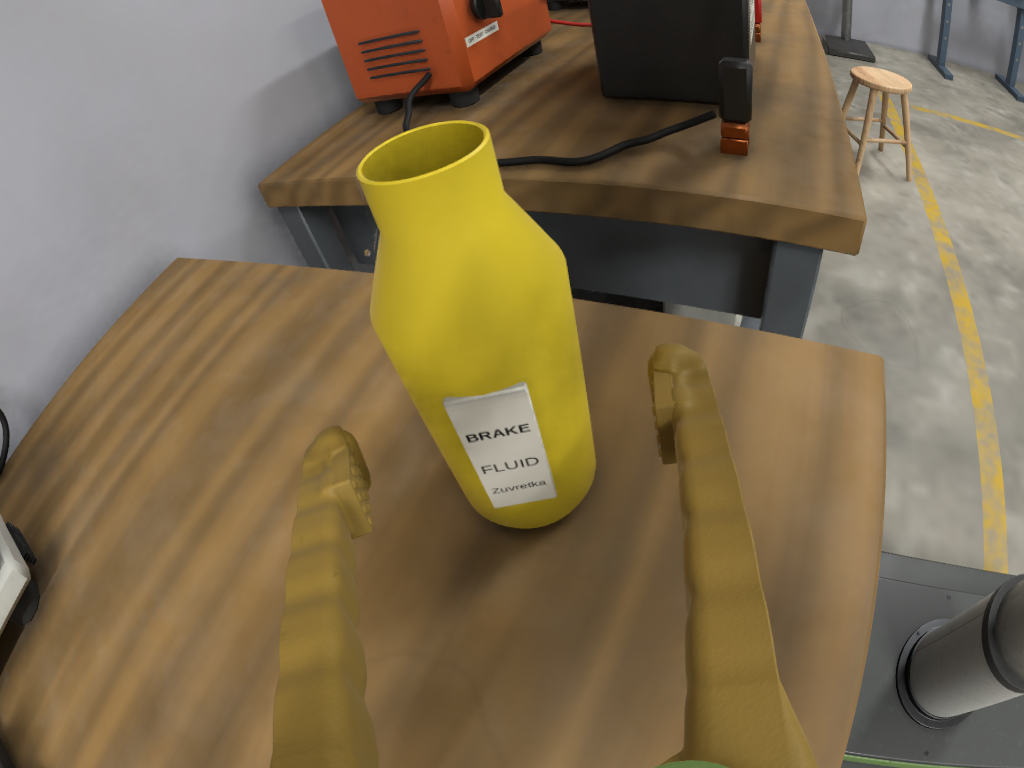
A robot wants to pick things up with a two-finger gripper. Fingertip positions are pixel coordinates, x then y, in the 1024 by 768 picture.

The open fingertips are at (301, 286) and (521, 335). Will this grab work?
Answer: No

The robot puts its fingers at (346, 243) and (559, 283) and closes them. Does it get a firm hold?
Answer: Yes

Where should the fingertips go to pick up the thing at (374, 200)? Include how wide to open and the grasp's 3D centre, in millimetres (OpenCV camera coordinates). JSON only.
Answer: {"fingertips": [[343, 293], [571, 217]], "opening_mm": 70, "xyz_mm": [-16, -37, 148]}

